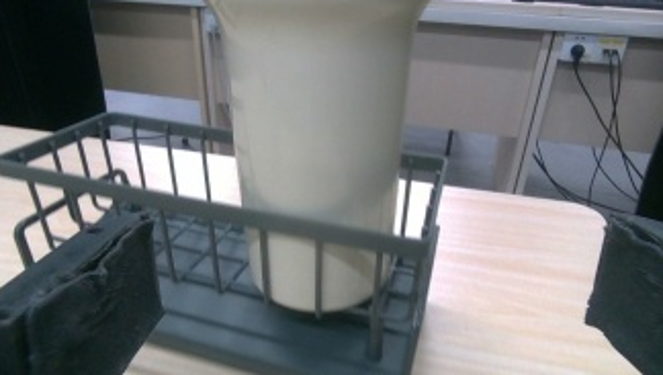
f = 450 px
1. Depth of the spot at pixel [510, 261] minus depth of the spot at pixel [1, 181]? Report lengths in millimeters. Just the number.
-86
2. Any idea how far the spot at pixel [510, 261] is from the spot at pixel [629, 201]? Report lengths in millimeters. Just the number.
1617
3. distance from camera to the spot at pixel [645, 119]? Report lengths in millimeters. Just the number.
1383
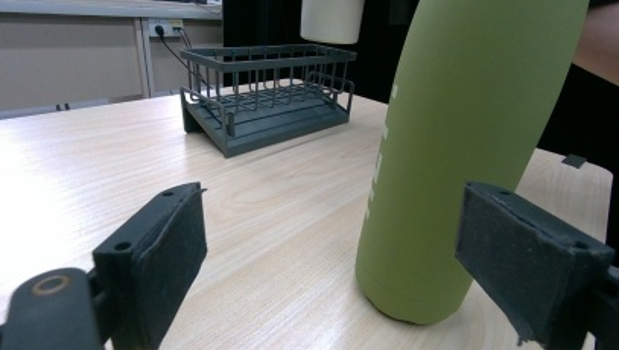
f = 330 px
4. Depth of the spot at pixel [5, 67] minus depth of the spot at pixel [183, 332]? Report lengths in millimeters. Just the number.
1053
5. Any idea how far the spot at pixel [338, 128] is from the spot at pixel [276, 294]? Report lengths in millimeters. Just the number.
329
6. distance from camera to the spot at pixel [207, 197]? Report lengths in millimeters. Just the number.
297
